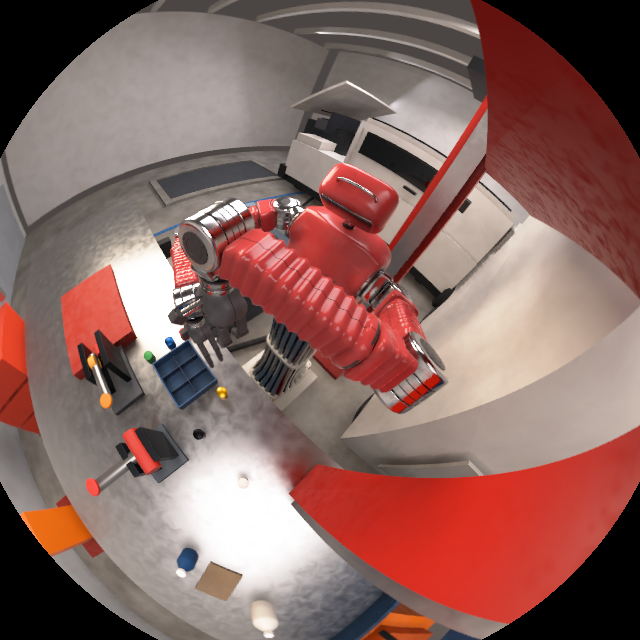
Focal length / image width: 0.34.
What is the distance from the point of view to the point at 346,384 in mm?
2002

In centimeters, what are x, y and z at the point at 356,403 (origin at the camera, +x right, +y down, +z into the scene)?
(34.6, 79.1, 192.4)

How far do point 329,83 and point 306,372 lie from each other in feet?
27.003

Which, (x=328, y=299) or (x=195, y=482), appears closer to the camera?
(x=328, y=299)

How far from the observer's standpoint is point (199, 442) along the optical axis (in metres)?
0.663

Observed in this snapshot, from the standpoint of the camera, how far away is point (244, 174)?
3.705m

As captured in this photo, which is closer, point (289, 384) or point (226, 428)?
point (226, 428)

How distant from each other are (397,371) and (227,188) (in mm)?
4270

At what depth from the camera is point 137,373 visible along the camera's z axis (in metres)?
0.694

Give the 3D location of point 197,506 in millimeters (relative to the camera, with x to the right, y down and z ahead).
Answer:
(-470, 715, 511)

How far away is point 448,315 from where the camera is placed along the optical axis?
1.645m

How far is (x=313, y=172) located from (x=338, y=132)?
96.2 centimetres

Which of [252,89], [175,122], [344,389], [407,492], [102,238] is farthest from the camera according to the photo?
[252,89]

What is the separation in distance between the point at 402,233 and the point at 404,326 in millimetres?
918

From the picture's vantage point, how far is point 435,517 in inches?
7.06

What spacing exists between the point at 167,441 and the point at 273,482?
0.441m

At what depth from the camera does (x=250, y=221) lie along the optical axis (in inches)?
8.81

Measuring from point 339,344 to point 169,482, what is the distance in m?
0.905

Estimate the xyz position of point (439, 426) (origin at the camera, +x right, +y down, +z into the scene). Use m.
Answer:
(0.477, 0.425, 0.698)

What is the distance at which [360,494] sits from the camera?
14.67 inches

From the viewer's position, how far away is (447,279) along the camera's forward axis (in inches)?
108.30

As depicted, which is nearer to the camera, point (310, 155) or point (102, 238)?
point (102, 238)

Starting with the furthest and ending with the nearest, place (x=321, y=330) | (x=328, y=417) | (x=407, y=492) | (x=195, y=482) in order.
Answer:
(x=328, y=417), (x=195, y=482), (x=407, y=492), (x=321, y=330)
